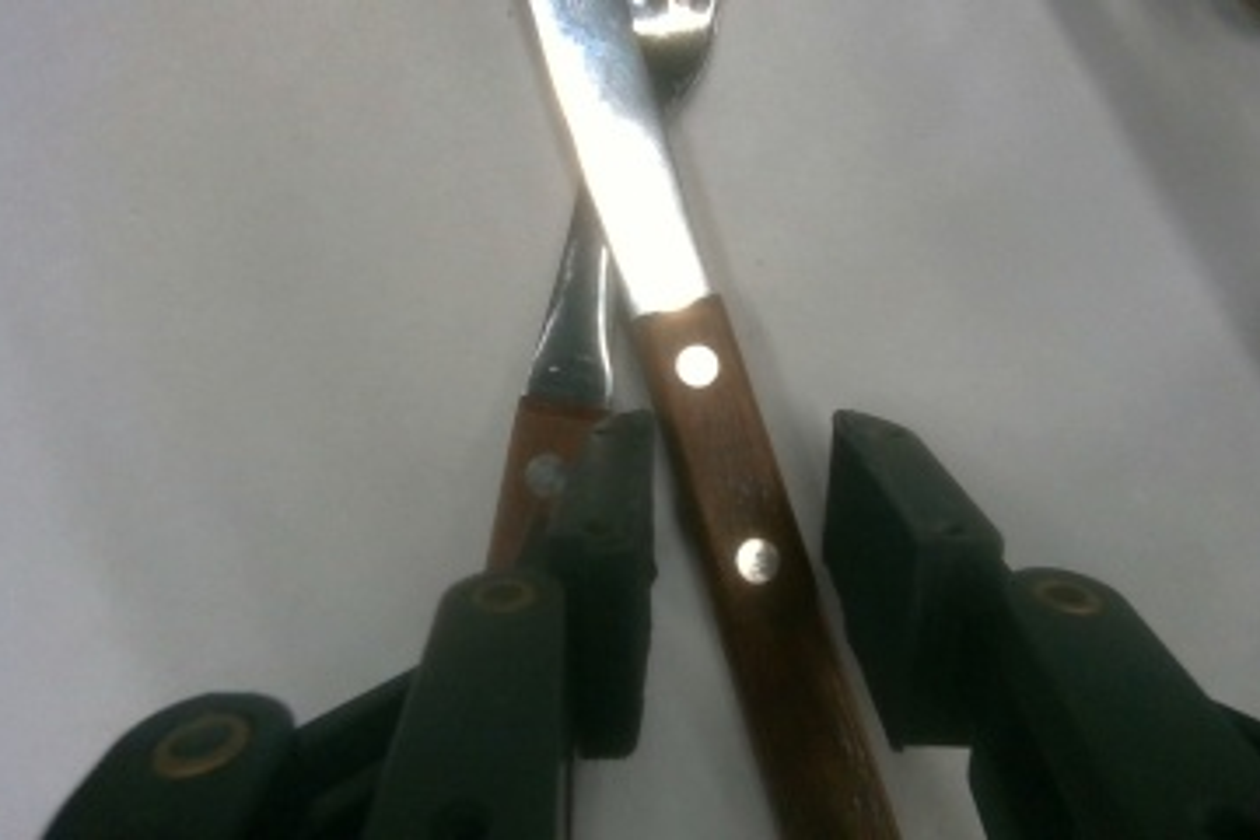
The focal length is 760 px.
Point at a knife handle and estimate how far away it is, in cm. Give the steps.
Pixel: (827, 796)
Edge pixels: (710, 595), (807, 563)
Size in the image = √((807 - 710)² + (595 - 563)²) = 102 px
Real size ≈ 1.4 cm
Depth = focal length · real size / size in the image = 760 · 1.4 / 102 = 10.4 cm
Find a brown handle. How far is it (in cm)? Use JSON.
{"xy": [547, 432], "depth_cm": 10.7}
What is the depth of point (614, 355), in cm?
11.5
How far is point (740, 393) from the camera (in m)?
0.105
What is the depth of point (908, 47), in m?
0.119
